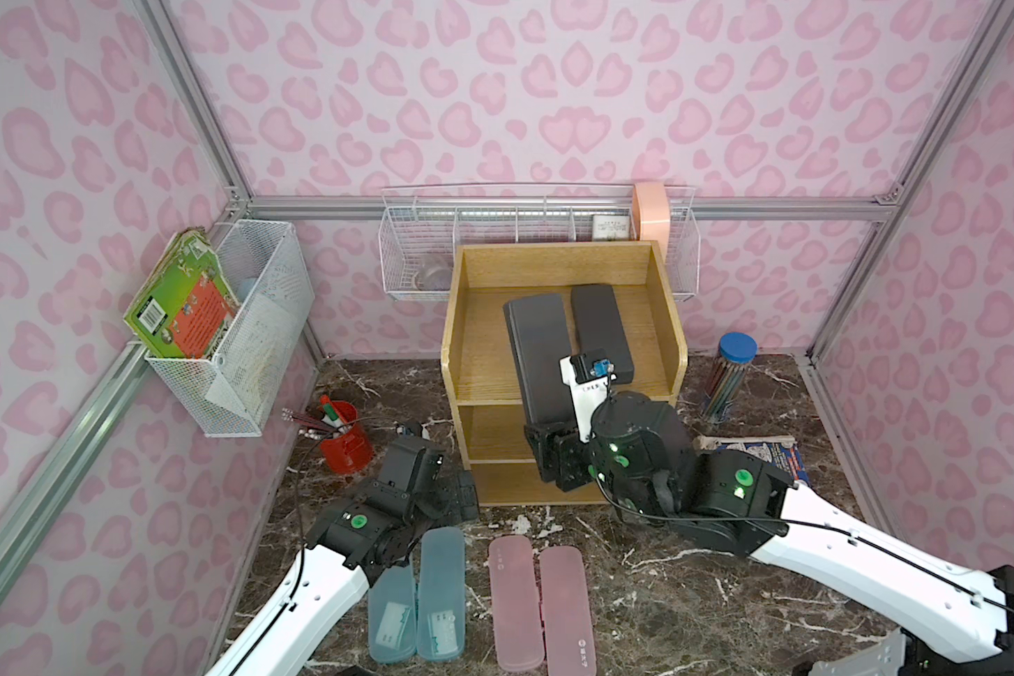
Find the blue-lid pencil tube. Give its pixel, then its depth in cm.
(738, 350), 96.4 cm
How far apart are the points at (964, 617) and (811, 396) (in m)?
0.83
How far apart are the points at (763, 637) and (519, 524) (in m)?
0.44
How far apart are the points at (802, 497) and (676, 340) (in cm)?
29.9
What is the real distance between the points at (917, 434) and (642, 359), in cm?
58.8
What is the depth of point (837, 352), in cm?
120.7
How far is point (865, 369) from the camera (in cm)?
111.3
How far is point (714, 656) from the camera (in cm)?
81.6
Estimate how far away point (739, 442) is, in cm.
104.0
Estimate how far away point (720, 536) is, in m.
0.43
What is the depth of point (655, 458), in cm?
44.2
